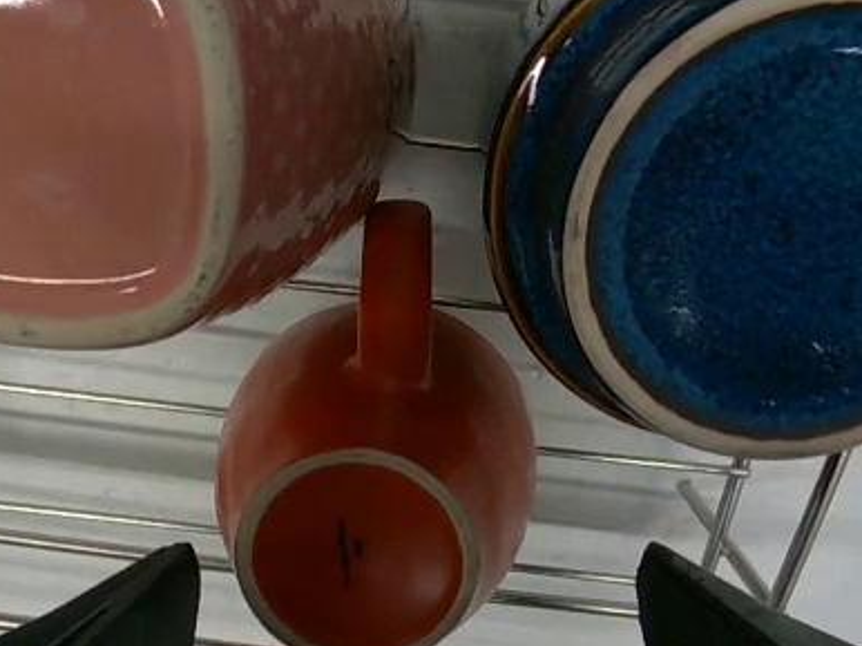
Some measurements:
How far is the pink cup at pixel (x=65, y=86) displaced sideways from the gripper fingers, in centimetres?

Left: 3.0 centimetres.

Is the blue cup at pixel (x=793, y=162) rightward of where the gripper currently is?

Yes.

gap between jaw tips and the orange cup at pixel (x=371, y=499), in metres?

Around 0.017 metres.

